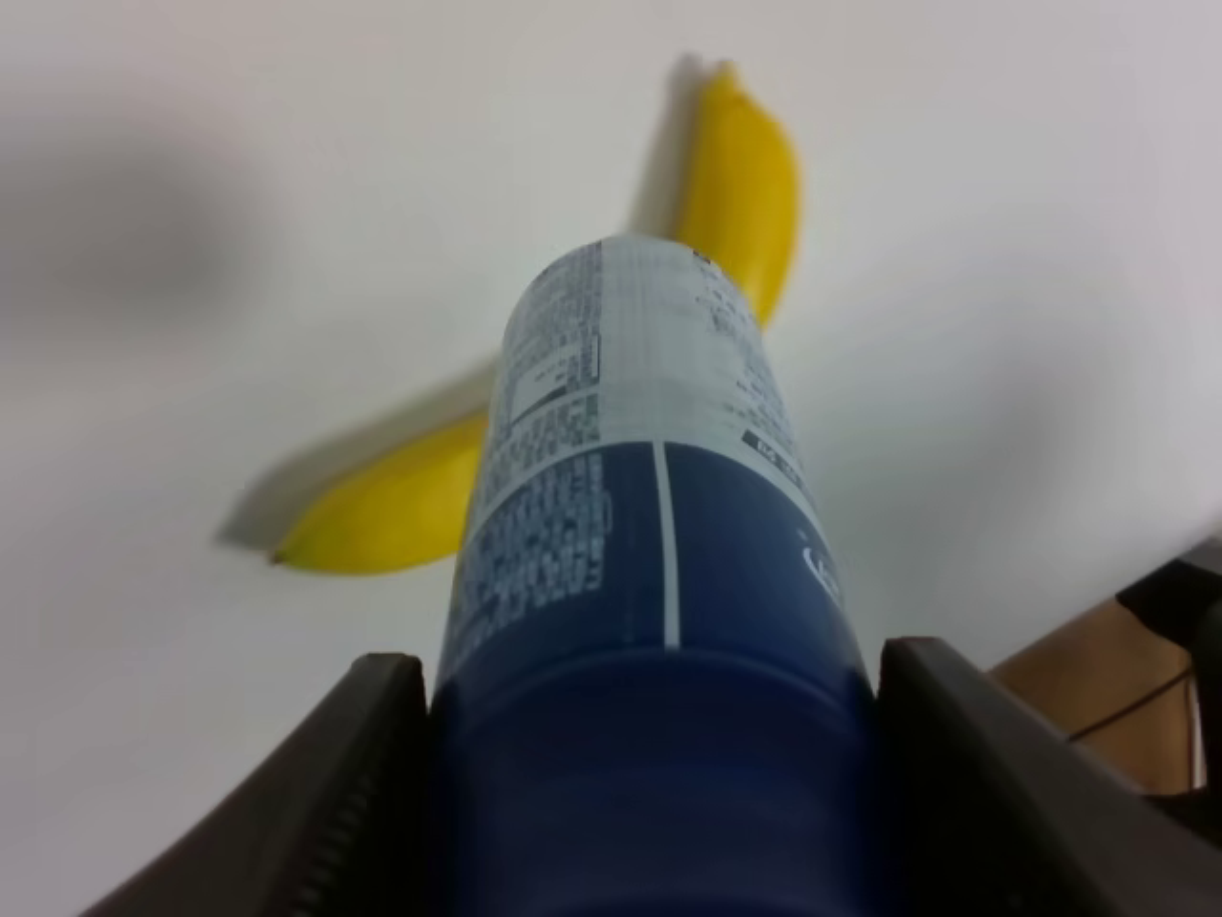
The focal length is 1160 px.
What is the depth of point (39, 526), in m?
0.29
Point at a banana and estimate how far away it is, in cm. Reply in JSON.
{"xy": [392, 516], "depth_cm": 30.2}
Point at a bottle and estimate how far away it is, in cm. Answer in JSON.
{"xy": [655, 746], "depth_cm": 8.9}
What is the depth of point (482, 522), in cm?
12.8
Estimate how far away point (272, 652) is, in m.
0.33
